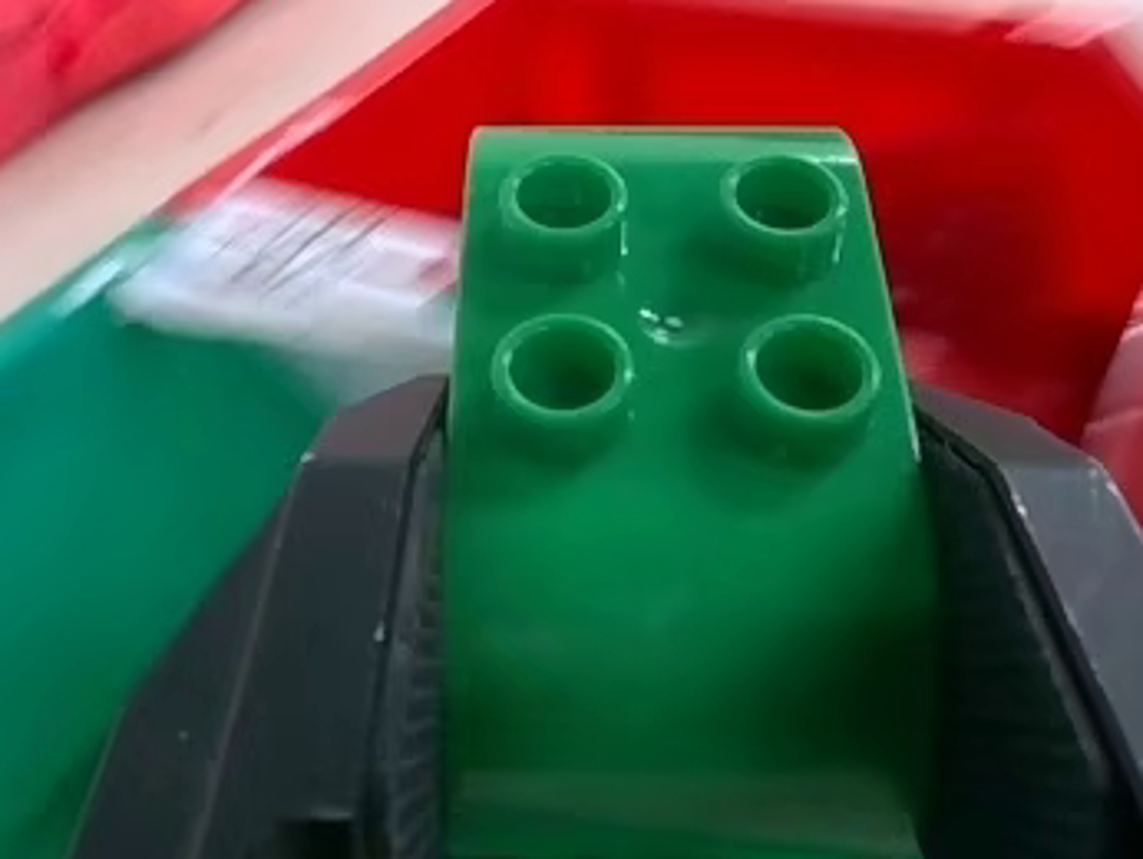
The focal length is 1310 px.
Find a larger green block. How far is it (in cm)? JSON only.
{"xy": [688, 543], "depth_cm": 7.8}
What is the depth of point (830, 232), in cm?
9.1
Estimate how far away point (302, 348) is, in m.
0.205
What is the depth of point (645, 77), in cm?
28.5
